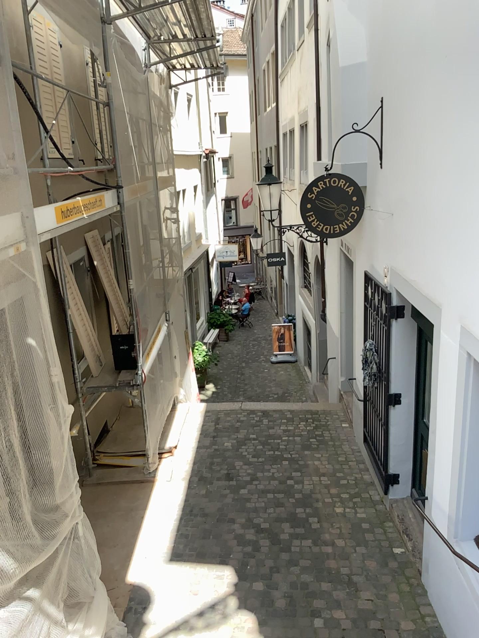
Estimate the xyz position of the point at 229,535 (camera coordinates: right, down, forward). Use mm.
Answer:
(-102, 2030, 4941)

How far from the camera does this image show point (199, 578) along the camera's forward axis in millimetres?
4328

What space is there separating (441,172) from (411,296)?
1.25m

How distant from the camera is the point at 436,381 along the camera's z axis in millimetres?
3455

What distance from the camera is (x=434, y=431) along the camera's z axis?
3.50 metres

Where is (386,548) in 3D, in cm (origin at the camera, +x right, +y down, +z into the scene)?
(128, 203, 467)

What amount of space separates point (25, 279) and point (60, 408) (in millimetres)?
777

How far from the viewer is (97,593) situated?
11.9 ft

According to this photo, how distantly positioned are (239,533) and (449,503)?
88.2 inches

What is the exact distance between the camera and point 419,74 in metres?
3.52

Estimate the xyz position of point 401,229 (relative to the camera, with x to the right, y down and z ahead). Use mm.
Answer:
(1253, -683, 4141)

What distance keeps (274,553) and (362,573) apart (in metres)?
0.76

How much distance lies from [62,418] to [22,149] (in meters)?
1.49

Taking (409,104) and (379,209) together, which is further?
(379,209)

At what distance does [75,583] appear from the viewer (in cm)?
343

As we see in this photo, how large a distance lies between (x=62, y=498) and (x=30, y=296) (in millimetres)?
1223

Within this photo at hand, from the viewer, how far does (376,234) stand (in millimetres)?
4891

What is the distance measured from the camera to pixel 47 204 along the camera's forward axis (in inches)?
139

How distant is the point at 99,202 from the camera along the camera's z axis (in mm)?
4305
